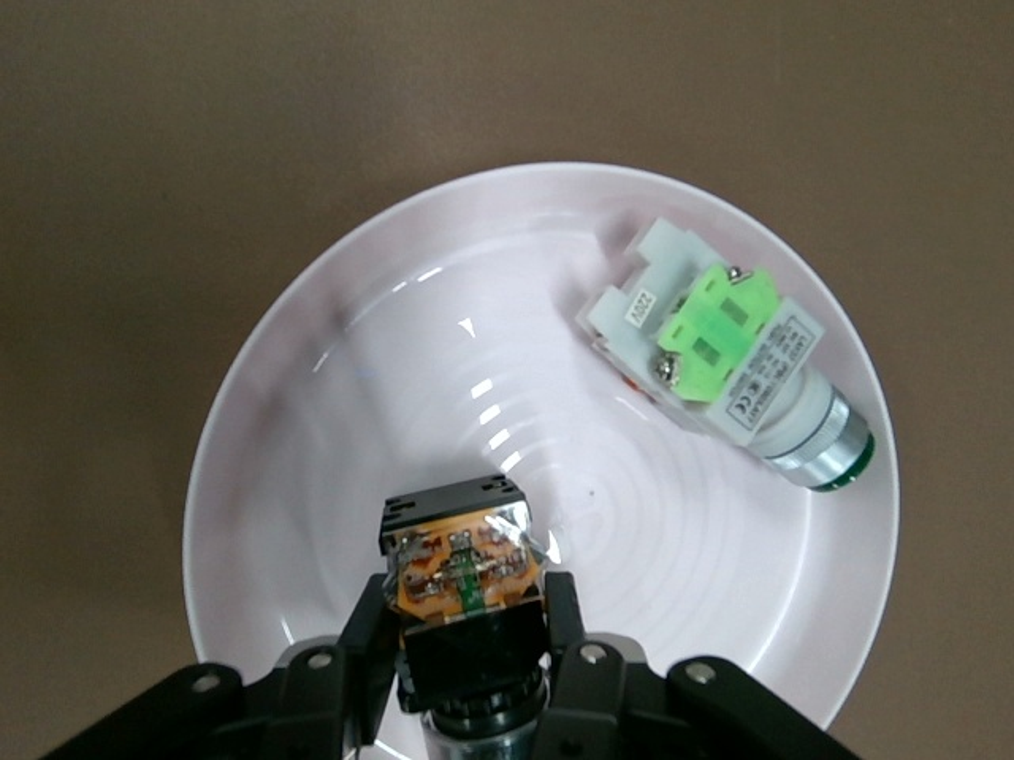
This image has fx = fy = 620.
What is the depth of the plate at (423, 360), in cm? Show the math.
True size ≈ 17.0 cm
Opposite edges: (213, 406), (895, 459)
Size in pixels = √((895 - 213)² + (459 - 406)²) = 684 px
Distance = focal length · true size / size in pixels = 620 · 17.0 / 684 = 15.4 cm
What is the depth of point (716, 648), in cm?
16.9
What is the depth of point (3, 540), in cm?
13.8
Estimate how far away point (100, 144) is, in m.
0.138
